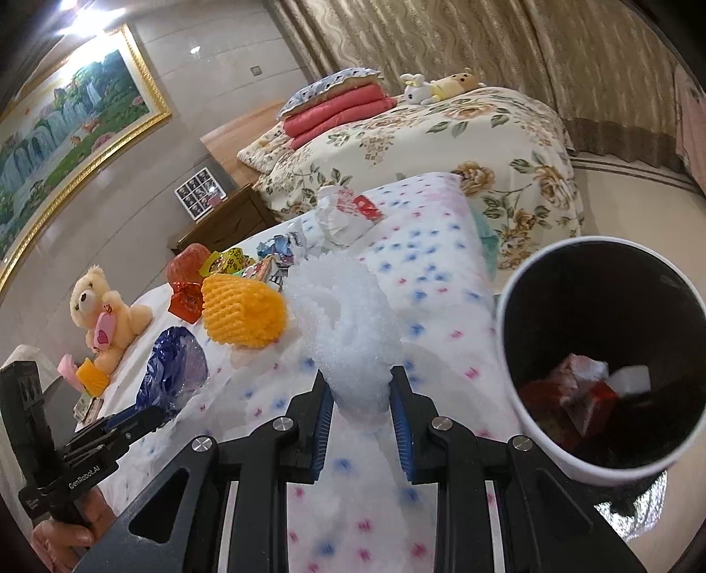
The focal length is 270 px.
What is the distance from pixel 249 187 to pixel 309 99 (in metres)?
0.582

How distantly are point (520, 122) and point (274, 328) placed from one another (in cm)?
83.5

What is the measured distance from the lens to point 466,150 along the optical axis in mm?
675

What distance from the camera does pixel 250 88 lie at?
147.1cm

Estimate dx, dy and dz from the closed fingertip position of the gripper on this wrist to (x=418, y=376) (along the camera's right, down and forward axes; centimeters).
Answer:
(3.3, 0.6, 2.1)

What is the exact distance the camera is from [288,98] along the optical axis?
1.726 m

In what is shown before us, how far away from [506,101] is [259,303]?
102.2cm

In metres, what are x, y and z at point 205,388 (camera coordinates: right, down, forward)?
(-0.149, 0.084, 0.225)

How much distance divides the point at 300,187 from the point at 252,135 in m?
0.754

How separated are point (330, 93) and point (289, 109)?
24.0 centimetres

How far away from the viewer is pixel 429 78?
137.4 centimetres

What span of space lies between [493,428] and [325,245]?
0.860 ft

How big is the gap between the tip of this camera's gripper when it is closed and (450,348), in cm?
5.9

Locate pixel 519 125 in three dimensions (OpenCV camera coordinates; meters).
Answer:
(0.458, -0.505, 0.552)

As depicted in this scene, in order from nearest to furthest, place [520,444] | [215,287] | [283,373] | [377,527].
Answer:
[520,444] < [377,527] < [283,373] < [215,287]

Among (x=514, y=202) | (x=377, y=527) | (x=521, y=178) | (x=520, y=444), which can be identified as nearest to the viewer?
(x=520, y=444)

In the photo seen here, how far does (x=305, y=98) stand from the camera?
1107 mm

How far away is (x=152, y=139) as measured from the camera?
1.083 m

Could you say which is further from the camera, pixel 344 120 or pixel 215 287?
pixel 344 120

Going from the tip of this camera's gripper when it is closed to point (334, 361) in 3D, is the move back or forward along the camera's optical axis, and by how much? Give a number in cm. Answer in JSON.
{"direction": "back", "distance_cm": 2.4}

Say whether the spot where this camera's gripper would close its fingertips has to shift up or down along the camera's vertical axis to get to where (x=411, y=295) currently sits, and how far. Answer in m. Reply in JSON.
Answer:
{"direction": "up", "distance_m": 0.041}

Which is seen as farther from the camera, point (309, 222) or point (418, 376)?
point (309, 222)

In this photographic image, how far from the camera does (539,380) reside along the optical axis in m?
0.229

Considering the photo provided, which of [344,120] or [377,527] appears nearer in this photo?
[377,527]

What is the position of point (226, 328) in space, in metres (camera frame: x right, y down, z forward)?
(-0.111, 0.021, 0.209)

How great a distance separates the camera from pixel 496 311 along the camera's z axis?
17.5 cm

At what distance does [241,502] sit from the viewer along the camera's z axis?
4.5cm
